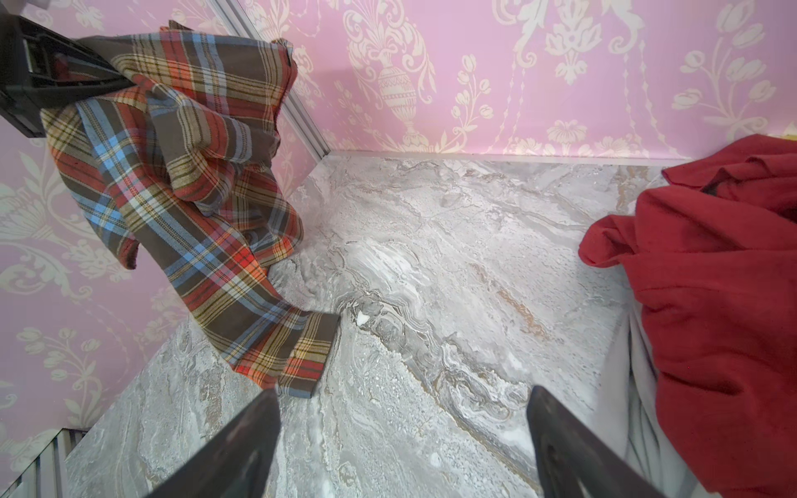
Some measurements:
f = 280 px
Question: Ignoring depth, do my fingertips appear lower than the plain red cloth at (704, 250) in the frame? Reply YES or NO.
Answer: YES

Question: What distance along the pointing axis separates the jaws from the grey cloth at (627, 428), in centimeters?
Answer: Around 6.7 centimeters

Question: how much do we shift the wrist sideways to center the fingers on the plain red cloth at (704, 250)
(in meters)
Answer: 0.227 meters right

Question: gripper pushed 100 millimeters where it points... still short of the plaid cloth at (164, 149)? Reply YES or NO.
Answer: YES

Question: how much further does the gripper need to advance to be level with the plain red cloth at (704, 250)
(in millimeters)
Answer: Around 118 millimeters

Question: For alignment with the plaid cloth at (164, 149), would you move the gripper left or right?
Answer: Left

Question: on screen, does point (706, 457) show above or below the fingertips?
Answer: Below

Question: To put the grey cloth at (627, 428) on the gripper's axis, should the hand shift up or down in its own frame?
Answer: Down

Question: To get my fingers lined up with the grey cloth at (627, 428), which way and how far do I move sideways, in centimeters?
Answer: 17.4 centimeters right

